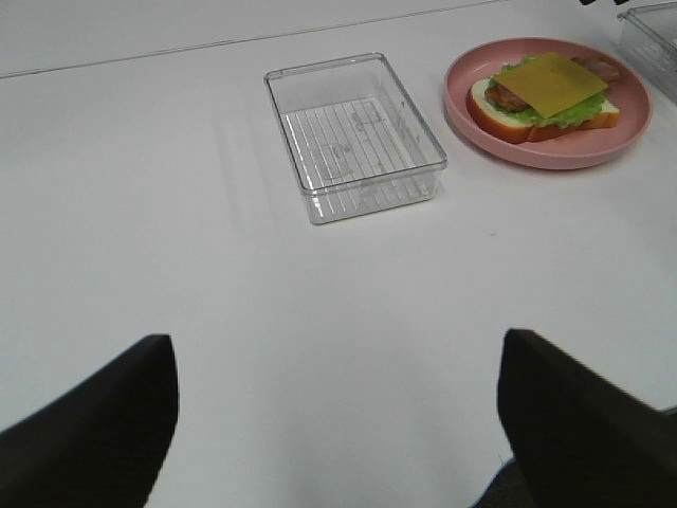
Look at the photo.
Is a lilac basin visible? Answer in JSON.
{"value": false}
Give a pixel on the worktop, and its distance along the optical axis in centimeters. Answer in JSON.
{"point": [211, 265], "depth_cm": 44.8}
